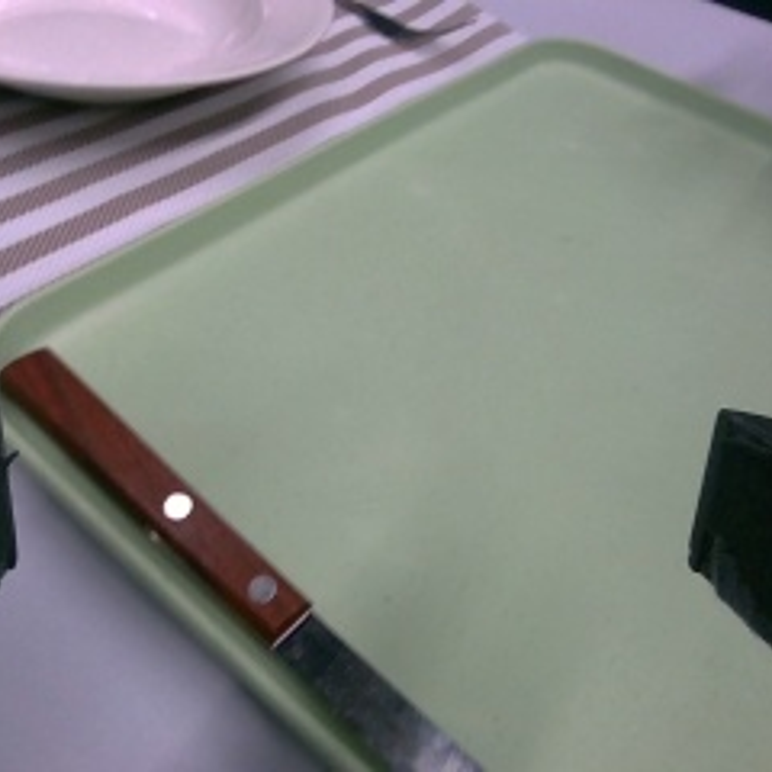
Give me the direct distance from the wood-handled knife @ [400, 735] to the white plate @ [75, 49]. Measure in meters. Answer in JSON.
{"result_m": 0.307}
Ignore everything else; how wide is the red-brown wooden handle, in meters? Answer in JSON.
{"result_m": 0.013}
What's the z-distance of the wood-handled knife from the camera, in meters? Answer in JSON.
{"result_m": 0.142}
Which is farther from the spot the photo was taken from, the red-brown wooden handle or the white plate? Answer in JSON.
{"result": "white plate"}
